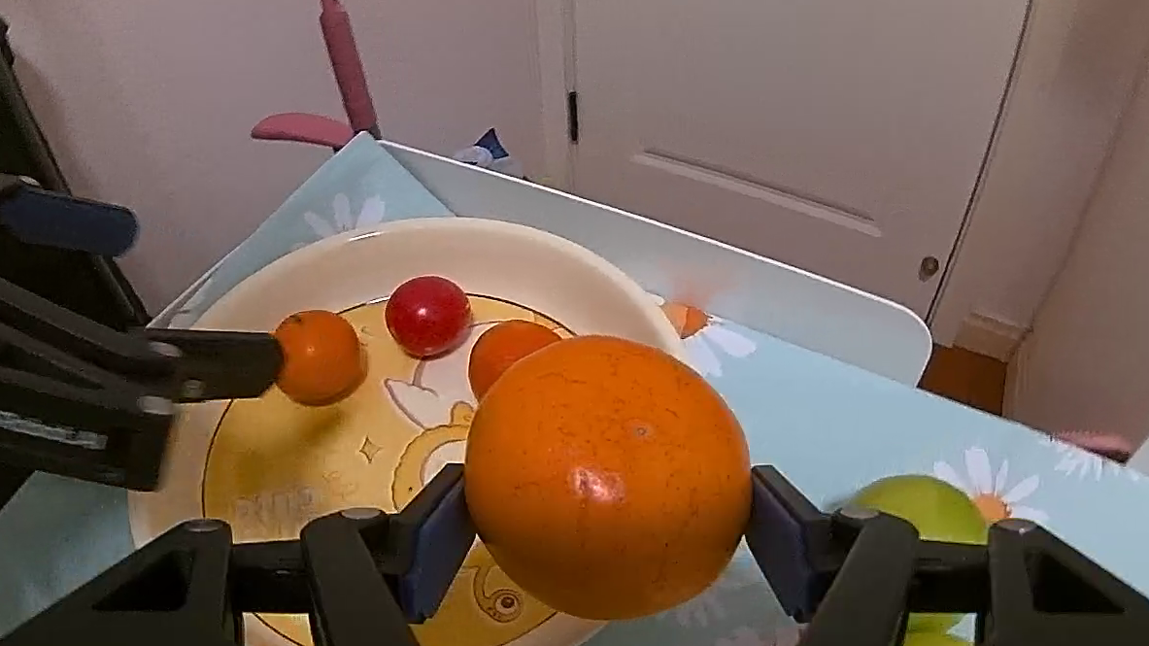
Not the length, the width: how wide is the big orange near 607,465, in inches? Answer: 2.0 inches.
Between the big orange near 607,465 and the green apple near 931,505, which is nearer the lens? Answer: The big orange.
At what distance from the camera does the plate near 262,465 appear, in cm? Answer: 24.6 centimeters.
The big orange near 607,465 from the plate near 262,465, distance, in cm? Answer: 18.6 centimeters.
